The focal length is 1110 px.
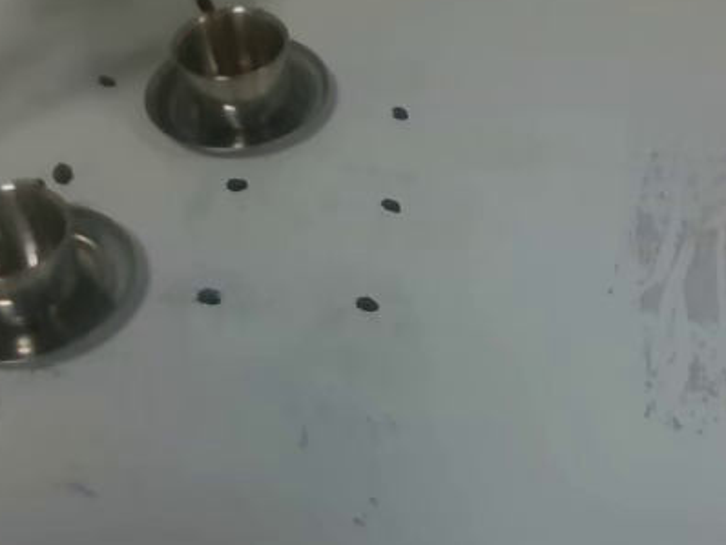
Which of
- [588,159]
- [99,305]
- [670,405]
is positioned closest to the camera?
[670,405]

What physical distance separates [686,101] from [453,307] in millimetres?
186

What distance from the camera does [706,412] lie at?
0.434 m

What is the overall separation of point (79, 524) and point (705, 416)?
24.4 centimetres

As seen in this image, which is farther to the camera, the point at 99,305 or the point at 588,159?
the point at 588,159

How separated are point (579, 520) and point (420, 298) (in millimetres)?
126

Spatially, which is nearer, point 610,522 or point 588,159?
point 610,522

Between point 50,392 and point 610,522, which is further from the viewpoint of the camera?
point 50,392

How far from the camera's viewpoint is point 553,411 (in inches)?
17.25

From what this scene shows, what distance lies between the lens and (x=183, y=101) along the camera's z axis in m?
0.564

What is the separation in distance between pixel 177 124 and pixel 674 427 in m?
0.283

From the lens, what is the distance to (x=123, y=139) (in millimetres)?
565

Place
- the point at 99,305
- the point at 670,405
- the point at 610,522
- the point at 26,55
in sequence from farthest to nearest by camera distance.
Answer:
the point at 26,55 > the point at 99,305 > the point at 670,405 > the point at 610,522

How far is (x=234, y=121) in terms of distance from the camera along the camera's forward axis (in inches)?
21.73

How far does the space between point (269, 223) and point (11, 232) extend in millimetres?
112

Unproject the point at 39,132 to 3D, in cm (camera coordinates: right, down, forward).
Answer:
(-16.2, -7.0, 57.1)

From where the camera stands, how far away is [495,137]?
556 mm

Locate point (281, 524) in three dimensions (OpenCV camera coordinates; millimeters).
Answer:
(-30, 93, 408)

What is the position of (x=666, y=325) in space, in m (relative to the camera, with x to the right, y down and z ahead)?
(0.129, 0.022, 0.467)

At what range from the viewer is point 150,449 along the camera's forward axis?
0.434m

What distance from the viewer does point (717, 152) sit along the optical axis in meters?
0.542

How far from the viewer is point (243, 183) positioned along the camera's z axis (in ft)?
1.770

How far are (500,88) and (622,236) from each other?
0.121 m
